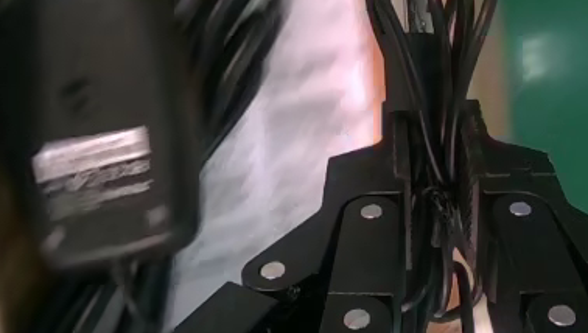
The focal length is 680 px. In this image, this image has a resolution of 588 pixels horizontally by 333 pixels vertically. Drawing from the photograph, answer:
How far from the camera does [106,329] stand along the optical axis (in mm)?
233

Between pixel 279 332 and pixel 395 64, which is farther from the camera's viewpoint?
pixel 395 64

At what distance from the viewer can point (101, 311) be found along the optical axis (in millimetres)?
230

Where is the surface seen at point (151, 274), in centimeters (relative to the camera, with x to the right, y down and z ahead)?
(-4.6, 3.5, 23.5)

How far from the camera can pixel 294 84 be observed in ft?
1.002

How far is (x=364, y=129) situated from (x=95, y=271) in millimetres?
157

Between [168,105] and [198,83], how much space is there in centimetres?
3.7

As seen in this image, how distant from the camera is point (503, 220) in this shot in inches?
4.28

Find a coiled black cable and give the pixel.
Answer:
[427, 10]

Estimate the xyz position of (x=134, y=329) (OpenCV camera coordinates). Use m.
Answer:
(-0.051, 0.053, 0.237)

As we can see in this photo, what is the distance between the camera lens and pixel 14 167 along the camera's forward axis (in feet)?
0.666

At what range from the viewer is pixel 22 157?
20.0 cm

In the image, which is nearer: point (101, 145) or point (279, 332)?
point (279, 332)

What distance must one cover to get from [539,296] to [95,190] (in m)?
0.144

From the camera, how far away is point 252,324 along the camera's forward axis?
0.309 feet

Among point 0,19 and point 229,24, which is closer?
point 0,19

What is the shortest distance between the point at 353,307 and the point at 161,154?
126 millimetres

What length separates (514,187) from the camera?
118mm
